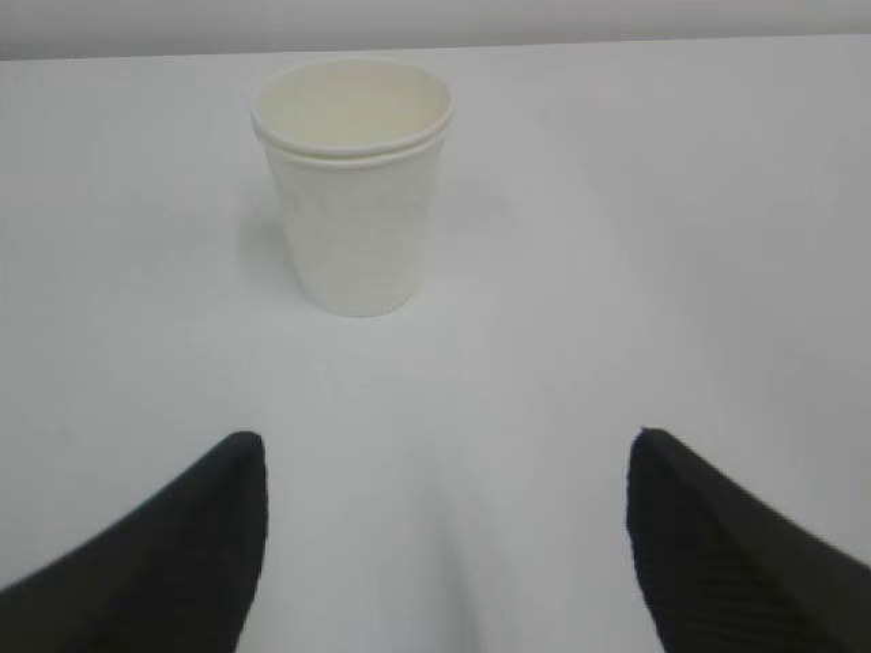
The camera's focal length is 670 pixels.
Query: Where does the paper cup at (354, 184) sit, left or right, with respect to the gripper?
Result: Left.
Query: I want to point straight at the paper cup at (354, 184). In my camera view, up or down?
Result: Up.
Query: fingertips to the paper cup at (354, 184), forward component along the gripper's pointing direction only, in mm?
Result: 123 millimetres.
